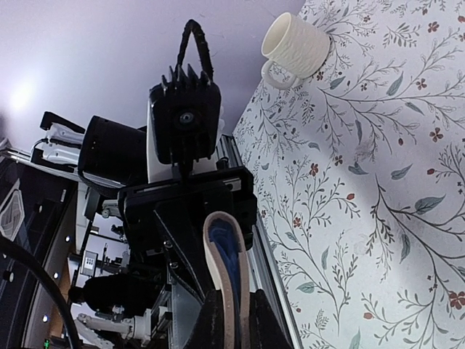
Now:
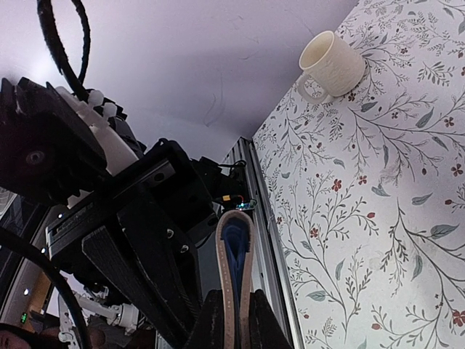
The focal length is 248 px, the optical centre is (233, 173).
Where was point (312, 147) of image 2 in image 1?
[287, 134]
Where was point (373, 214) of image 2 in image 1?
[353, 195]
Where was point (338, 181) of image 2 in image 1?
[315, 165]
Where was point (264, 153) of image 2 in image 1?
[244, 146]
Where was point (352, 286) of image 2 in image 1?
[339, 275]
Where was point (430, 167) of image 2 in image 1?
[407, 136]
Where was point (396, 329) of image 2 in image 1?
[389, 317]
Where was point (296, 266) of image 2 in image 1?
[283, 259]
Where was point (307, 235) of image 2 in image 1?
[291, 225]
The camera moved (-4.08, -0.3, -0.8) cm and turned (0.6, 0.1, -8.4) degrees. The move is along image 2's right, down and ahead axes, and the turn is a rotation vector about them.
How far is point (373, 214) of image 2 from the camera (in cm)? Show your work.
Same point in image 1: (353, 195)
Lens distortion: too large to triangulate
Depth ≈ 26.7 cm
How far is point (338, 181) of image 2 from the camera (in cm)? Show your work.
Same point in image 1: (315, 165)
Lens distortion: too large to triangulate
Depth ≈ 34.1 cm
